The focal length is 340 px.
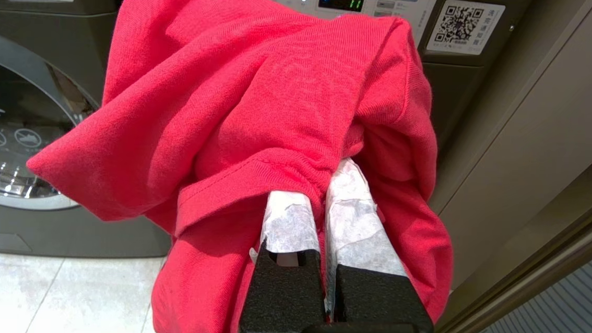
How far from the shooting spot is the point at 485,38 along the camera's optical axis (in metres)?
0.590

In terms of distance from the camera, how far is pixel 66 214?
3.146 ft

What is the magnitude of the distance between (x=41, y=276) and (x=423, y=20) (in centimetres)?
132.0

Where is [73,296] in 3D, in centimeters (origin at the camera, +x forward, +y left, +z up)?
(105.9, 71.6, -42.0)

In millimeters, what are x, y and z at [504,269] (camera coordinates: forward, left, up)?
(497, -303, -150)

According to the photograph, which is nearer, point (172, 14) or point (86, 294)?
point (172, 14)

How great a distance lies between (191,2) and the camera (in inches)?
6.04

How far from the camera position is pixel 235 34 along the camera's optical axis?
14.0cm

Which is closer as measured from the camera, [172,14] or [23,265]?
[172,14]

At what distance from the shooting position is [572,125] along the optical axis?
696mm

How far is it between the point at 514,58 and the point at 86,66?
816 millimetres

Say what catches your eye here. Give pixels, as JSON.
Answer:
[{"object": "red clothes", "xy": [243, 115]}]

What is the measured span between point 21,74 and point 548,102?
102.4 cm

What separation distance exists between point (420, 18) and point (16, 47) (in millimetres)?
713

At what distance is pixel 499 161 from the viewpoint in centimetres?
77.6

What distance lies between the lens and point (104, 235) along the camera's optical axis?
1047 mm

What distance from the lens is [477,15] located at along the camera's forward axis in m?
0.559

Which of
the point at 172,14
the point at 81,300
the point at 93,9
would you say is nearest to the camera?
the point at 172,14
